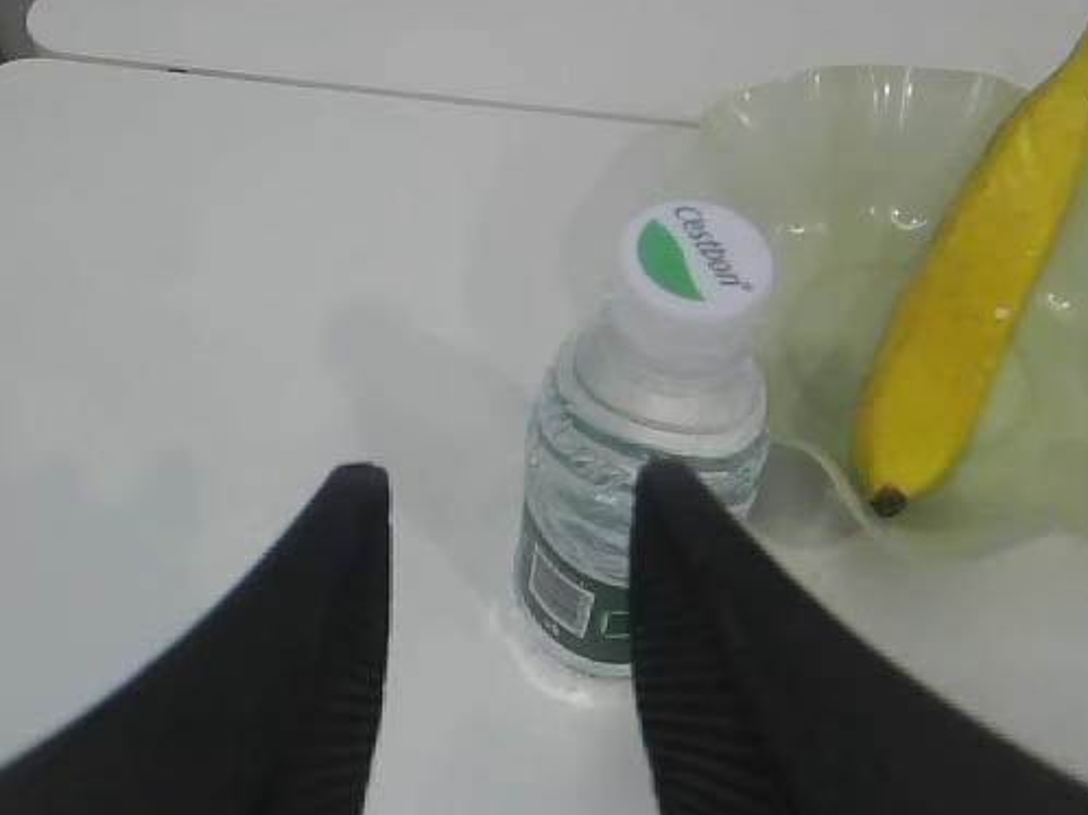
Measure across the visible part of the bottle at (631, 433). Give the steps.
Actual size ≈ 5.5 cm
Edges: (538, 402), (759, 476)
Size in pixels = √((759 − 538)² + (476 − 402)²) = 233 px
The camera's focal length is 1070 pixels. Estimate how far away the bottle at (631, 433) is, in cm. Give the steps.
Distance from the camera = focal length × actual size ÷ size in pixels = 1070 × 5.5 ÷ 233 = 25.3 cm
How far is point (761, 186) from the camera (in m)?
0.440
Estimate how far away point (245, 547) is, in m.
0.361
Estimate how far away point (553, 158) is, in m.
0.485
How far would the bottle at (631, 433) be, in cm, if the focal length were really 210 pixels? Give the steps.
Distance from the camera = focal length × actual size ÷ size in pixels = 210 × 5.5 ÷ 233 = 5.0 cm
